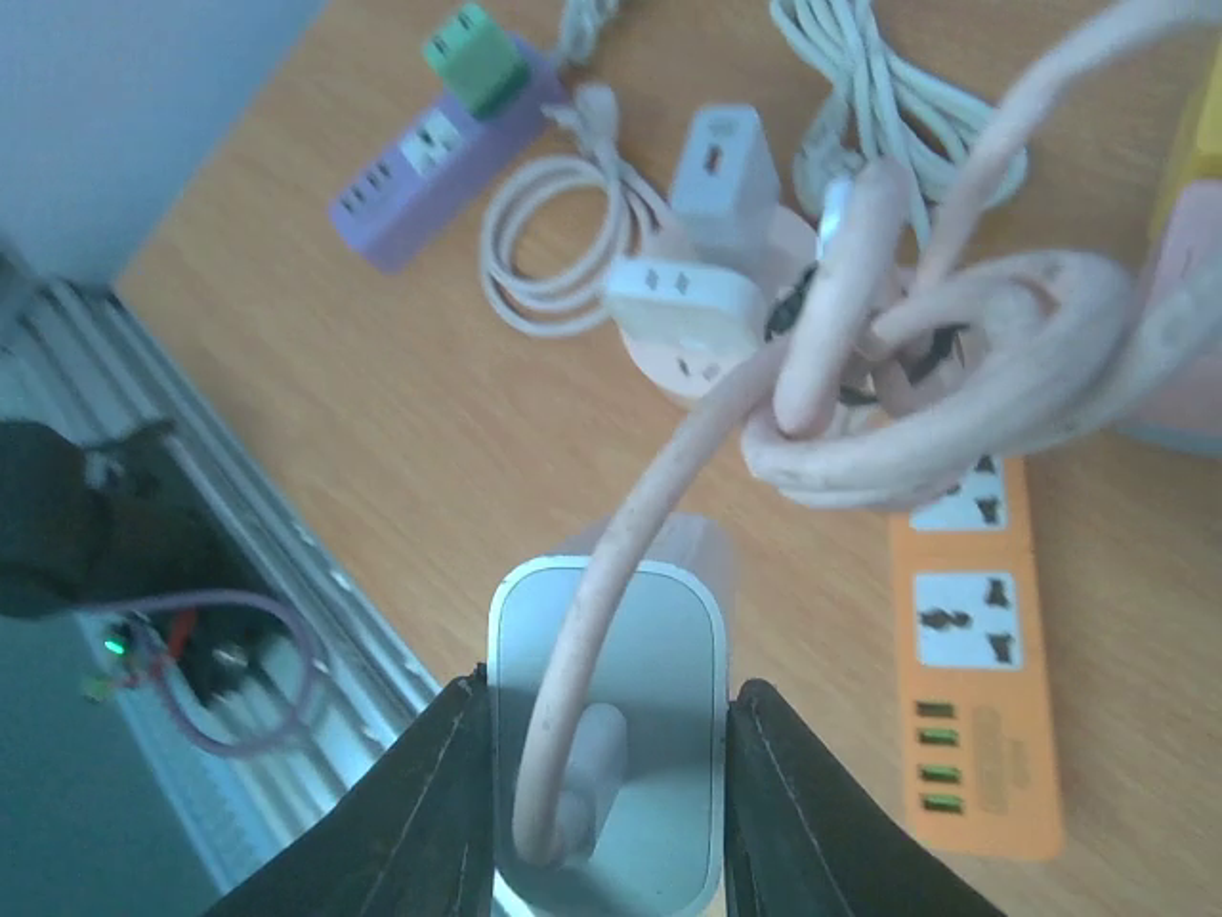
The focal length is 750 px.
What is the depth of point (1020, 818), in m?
0.25
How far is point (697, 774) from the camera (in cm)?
8.1
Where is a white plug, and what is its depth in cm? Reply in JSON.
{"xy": [728, 182], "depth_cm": 30.1}
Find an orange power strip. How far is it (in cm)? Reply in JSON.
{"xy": [982, 784], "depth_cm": 25.4}
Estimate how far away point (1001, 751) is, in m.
0.25
